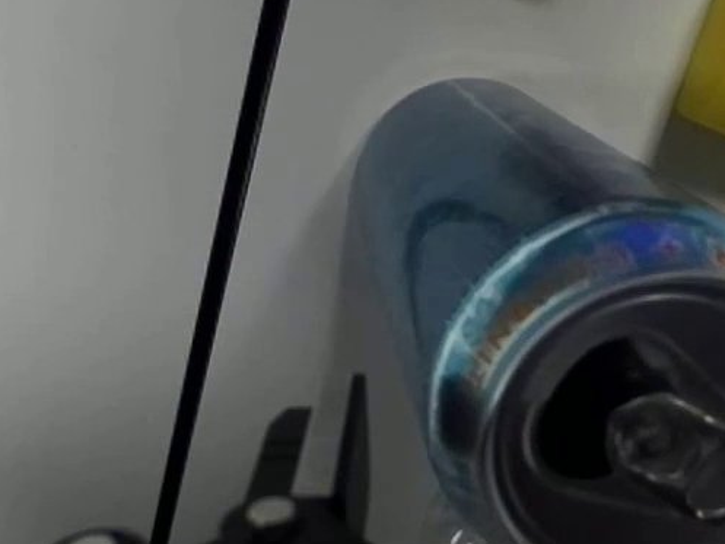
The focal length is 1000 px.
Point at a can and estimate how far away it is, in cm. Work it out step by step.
Pixel: (616, 369)
Endpoints: (468, 520), (670, 185)
Size in pixels = sqrt((670 - 468)**2 + (520 - 185)**2) = 391 px
True size ~ 6.1 cm
Depth = focal length * true size / size in pixels = 1000 * 6.1 / 391 = 15.6 cm
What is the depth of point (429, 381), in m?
0.154
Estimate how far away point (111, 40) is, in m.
0.274
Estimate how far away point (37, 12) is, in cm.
26.8
